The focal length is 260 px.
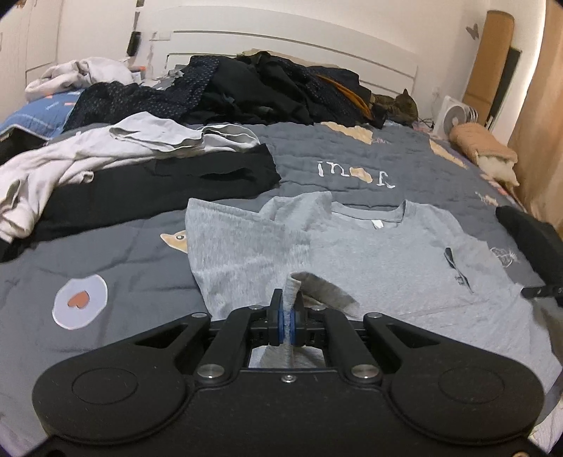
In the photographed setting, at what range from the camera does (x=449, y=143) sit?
5.236 ft

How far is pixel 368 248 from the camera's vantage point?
34.9 cm

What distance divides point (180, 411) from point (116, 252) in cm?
27.3

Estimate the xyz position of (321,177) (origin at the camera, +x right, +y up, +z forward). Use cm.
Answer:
(6.4, 10.6, 49.8)

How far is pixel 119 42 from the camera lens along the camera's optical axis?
1214 millimetres

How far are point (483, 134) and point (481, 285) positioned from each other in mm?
1653

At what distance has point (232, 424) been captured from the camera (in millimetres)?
43

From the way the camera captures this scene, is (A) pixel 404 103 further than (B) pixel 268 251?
Yes

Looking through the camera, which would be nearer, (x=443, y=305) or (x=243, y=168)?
(x=443, y=305)

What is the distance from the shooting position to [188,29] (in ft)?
4.082

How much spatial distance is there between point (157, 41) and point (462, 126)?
2.208 m

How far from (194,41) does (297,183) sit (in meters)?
1.560

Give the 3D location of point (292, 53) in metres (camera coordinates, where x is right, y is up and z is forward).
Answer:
(0.025, 1.155, 1.415)

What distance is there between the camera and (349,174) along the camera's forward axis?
1.809 feet

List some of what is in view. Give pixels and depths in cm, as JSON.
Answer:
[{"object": "grey quilted bed", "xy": [352, 154], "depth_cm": 66.0}]

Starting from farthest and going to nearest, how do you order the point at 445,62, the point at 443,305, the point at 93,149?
the point at 445,62
the point at 93,149
the point at 443,305

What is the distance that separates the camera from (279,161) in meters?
0.518

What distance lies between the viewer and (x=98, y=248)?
0.824 feet
